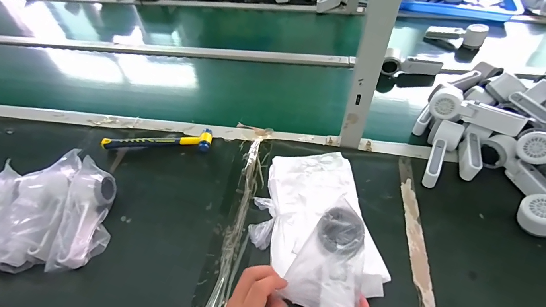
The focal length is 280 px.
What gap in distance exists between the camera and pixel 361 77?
19.01 inches

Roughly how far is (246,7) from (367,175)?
0.885 metres

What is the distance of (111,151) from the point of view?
652mm

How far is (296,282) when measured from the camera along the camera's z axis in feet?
1.120

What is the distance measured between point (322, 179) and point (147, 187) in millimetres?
358

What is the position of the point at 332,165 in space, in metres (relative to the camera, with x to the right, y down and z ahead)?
(0.110, 0.022, 0.522)

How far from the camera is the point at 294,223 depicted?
451mm

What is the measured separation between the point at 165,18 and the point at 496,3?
1330 mm

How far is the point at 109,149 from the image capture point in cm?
65.0

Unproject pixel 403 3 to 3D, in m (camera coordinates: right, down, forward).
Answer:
(0.481, -0.551, 1.043)

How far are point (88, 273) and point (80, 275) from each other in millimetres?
13

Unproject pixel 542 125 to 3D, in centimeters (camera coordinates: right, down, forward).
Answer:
(55.4, -5.8, 58.3)

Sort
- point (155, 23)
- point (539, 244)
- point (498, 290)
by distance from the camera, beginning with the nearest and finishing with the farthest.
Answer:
point (498, 290) → point (539, 244) → point (155, 23)

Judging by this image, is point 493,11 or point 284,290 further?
point 493,11

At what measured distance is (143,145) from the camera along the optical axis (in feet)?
2.117

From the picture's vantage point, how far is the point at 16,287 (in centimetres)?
47.3

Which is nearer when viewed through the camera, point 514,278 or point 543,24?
point 514,278

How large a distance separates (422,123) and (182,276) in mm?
576

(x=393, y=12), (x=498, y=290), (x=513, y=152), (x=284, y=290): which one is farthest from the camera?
(x=513, y=152)

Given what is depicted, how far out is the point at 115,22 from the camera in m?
1.753

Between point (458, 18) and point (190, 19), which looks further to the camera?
point (190, 19)

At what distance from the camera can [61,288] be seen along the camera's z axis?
1.537ft

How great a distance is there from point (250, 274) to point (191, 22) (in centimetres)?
181.8
